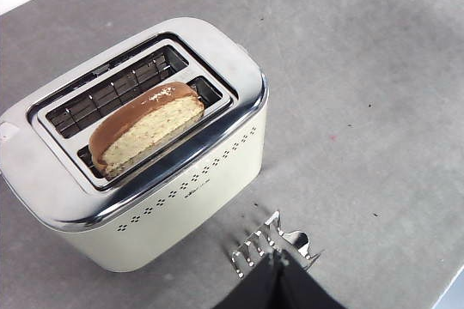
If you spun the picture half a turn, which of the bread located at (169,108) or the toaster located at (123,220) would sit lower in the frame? The bread
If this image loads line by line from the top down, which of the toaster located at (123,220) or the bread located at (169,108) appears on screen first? The bread
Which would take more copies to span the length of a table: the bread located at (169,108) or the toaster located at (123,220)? The bread
